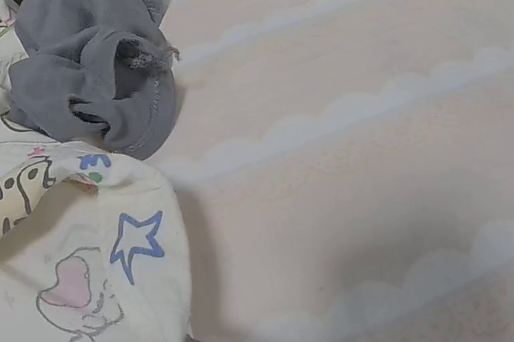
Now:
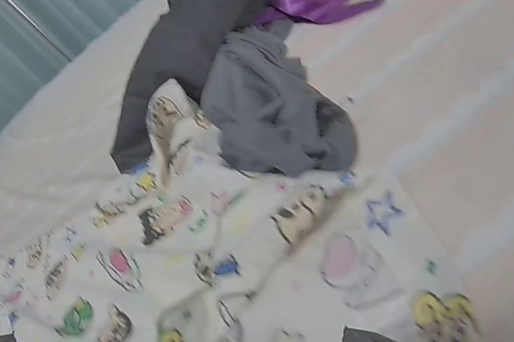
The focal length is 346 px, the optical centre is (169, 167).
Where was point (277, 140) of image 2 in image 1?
[60, 87]
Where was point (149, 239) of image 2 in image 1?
out of view
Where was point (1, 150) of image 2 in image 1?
out of view
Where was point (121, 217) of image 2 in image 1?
out of view
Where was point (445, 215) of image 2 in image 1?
[245, 277]
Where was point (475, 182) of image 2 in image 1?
[314, 238]
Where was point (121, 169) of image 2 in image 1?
out of view
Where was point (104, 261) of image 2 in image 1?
out of view
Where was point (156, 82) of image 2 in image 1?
out of view
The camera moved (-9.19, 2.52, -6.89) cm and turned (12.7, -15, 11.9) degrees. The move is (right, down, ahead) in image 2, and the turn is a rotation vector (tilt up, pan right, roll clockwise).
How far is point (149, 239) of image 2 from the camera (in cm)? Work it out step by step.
Match in image 1: out of view, so can't triangulate
Depth by eye ≈ 32.2 cm
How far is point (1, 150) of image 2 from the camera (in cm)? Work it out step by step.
Match in image 1: out of view, so can't triangulate
Depth by eye ≈ 109.4 cm
